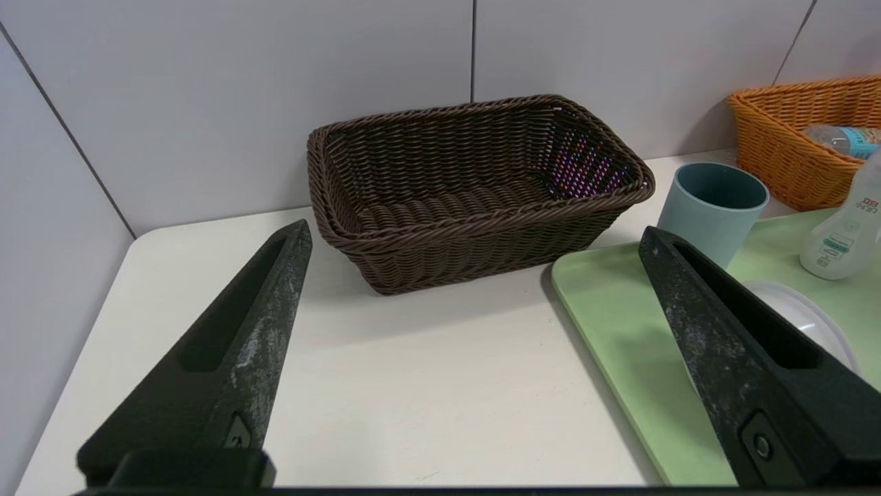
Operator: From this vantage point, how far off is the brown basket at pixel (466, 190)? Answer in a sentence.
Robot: The brown basket at pixel (466, 190) has a depth from the camera of 53.4 centimeters.
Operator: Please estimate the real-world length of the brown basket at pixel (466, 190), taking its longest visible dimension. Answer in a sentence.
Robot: End to end, the brown basket at pixel (466, 190) spans about 29.3 centimeters.
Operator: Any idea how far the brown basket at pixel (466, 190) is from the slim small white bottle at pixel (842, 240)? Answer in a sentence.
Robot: The segment joining the brown basket at pixel (466, 190) and the slim small white bottle at pixel (842, 240) has a length of 36.5 centimeters.
